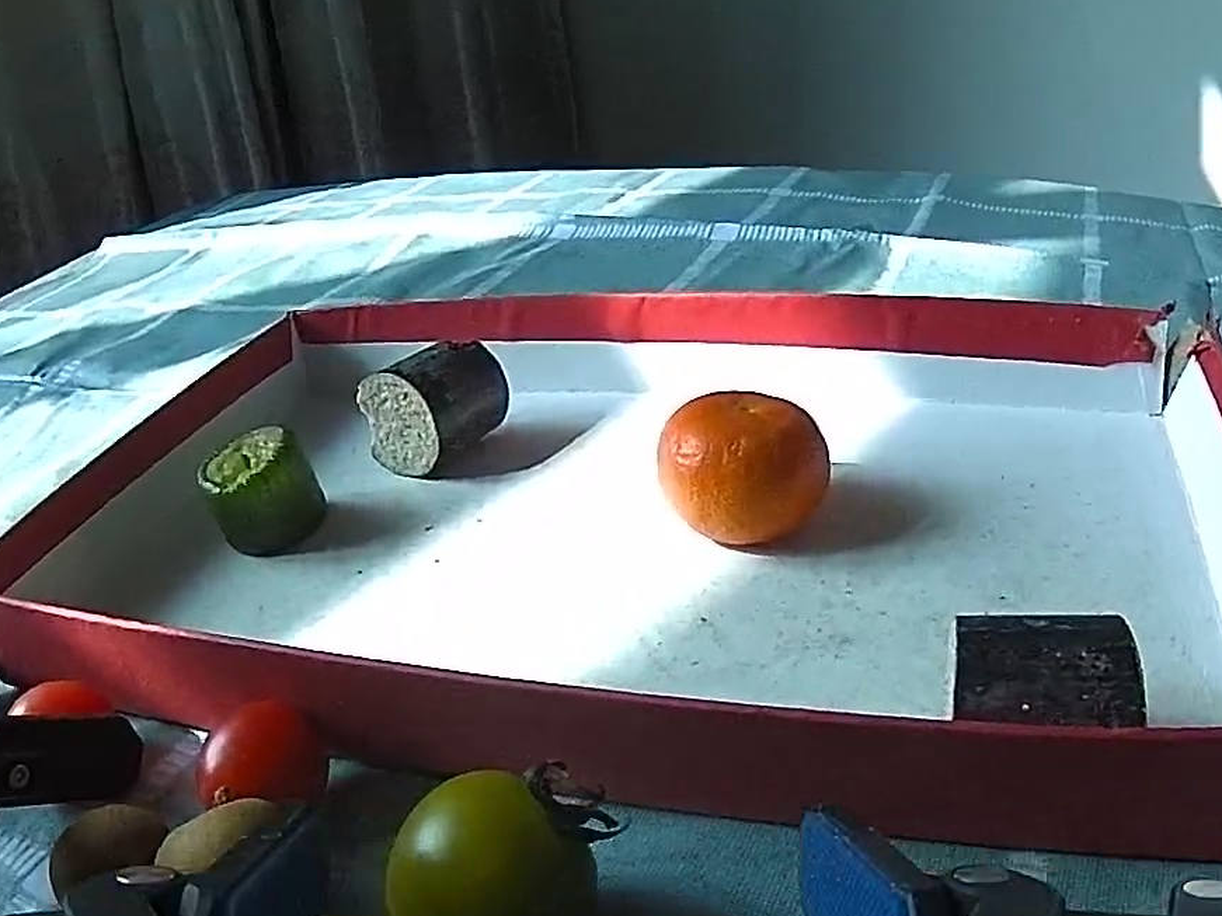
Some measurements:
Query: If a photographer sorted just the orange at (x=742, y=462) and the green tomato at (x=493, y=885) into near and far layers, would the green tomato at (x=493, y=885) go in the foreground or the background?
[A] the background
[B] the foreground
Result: [B]
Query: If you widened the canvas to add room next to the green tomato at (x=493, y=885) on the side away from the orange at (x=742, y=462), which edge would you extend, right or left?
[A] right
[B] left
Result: [B]
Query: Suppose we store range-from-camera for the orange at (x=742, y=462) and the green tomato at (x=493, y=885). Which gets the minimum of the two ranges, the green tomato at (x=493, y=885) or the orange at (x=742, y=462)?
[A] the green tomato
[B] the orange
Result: [A]
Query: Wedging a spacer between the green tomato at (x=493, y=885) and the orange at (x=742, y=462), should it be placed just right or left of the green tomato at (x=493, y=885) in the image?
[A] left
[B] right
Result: [B]
